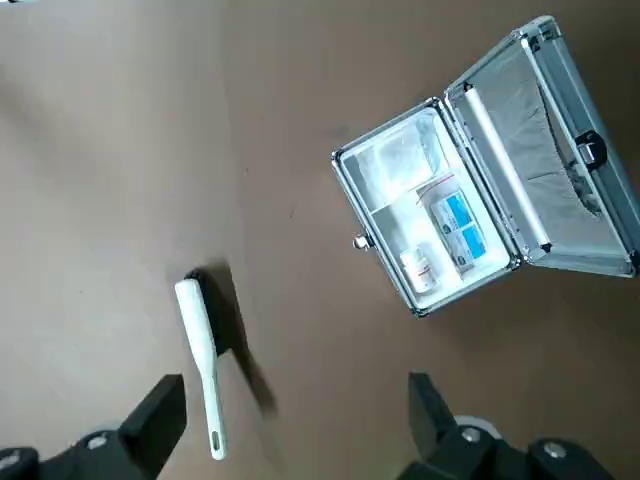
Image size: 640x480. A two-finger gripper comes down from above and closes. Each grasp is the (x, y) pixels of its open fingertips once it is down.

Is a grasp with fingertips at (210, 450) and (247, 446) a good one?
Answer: No

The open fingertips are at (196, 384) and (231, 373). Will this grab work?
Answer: Yes

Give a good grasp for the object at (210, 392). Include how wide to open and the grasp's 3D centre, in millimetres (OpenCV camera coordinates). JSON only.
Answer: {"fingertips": [[190, 349], [225, 341]], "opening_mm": 61, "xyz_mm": [-185, 170, 630]}

